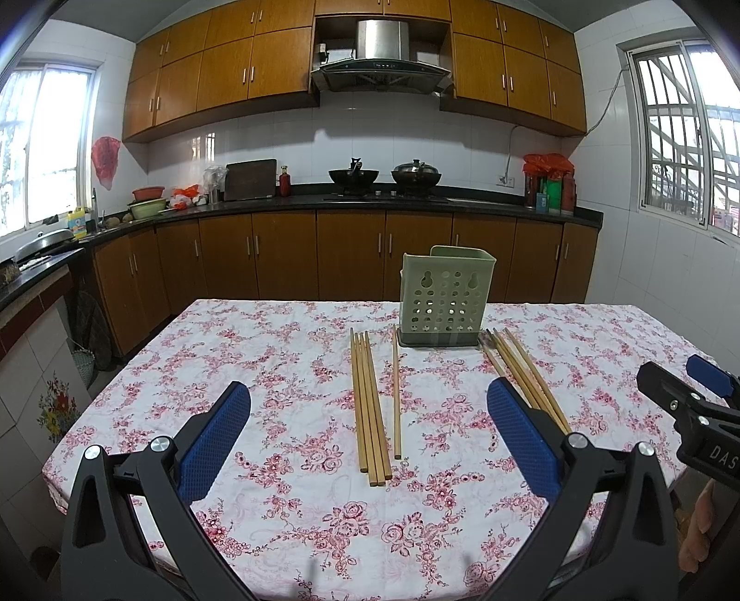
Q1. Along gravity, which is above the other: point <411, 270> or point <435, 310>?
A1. Point <411, 270>

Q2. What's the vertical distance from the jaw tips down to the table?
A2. Roughly 149mm

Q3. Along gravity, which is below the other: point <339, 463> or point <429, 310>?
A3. Point <339, 463>

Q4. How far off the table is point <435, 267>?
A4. Roughly 128mm

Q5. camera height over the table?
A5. Roughly 233mm

